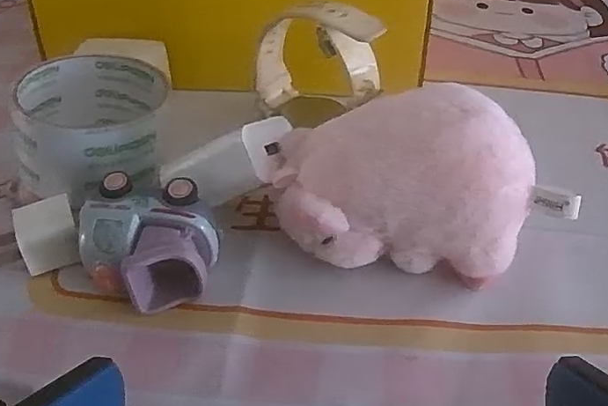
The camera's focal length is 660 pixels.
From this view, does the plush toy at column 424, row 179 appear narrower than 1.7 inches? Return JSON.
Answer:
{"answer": false}
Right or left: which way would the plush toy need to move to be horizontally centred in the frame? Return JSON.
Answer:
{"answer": "left"}
